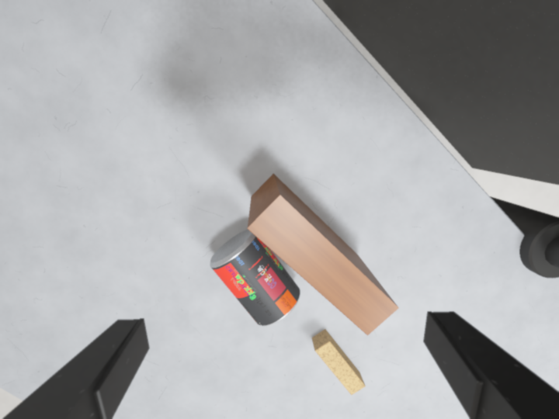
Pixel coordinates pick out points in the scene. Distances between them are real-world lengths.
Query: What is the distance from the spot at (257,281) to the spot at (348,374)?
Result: approx. 8.9 inches
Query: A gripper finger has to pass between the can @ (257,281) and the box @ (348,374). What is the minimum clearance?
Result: approx. 3.6 inches
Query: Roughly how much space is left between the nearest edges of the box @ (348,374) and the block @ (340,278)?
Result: approx. 3.5 inches
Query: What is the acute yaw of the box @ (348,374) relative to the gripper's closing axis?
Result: approx. 56 deg
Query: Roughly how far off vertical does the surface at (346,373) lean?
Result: approx. 90 deg
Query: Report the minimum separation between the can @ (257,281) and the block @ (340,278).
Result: approx. 0.9 inches
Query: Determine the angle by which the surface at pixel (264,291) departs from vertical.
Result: approx. 78 deg
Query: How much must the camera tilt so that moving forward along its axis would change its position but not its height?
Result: approx. 75 deg
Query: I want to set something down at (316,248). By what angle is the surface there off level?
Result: approx. 0 deg
